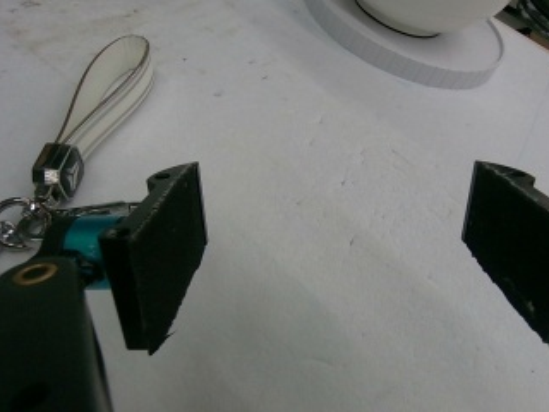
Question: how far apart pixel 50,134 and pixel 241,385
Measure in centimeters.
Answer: 12.4 cm

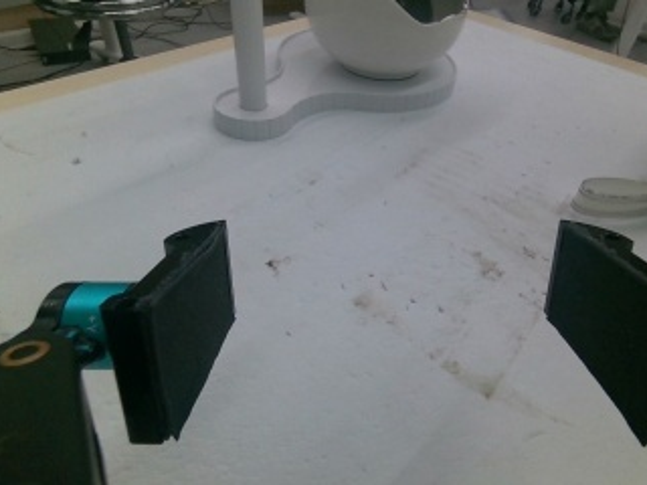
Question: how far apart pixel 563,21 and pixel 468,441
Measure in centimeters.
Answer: 324.8 cm

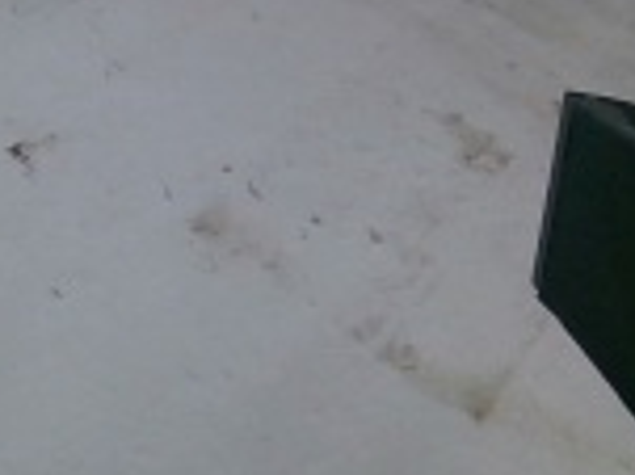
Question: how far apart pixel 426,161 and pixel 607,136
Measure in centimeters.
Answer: 13.9 cm

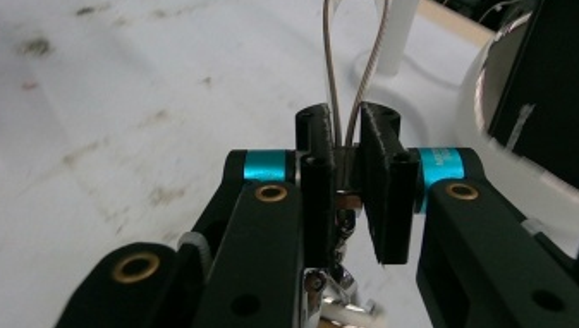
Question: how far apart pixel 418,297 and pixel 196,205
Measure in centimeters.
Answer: 14.3 cm

